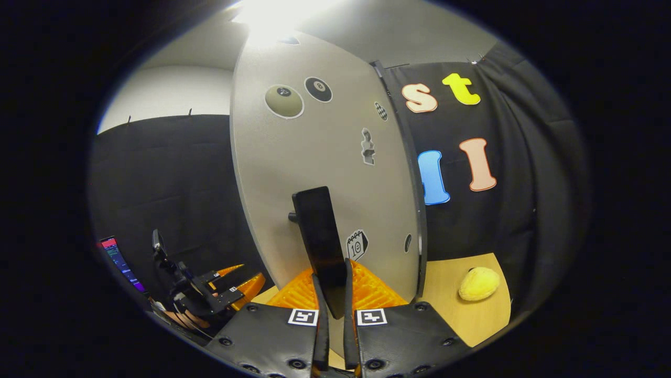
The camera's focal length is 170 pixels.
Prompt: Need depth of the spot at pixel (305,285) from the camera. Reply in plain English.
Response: The range from the camera to the spot at pixel (305,285) is 90 mm.

